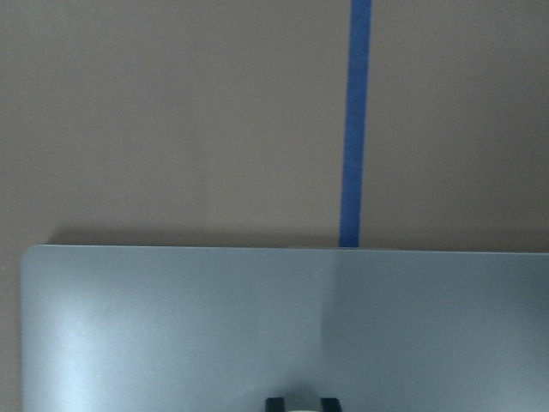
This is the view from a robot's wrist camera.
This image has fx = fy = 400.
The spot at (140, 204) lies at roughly 20 centimeters from the camera.
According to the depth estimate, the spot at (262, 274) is 19 centimeters from the camera.
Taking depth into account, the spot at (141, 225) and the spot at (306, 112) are 10 centimeters apart.
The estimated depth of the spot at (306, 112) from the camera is 20 centimeters.
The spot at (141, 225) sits 20 centimeters from the camera.
